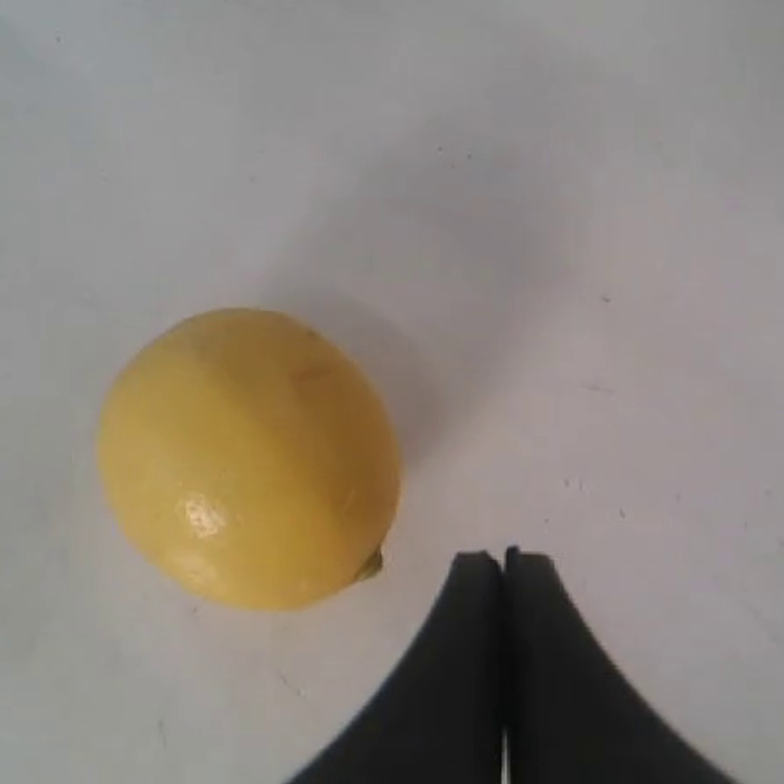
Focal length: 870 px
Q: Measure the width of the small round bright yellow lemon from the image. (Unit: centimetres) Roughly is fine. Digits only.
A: 6
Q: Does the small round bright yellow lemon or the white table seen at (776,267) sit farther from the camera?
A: white table
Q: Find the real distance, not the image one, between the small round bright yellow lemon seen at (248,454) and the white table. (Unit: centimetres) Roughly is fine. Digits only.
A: 17
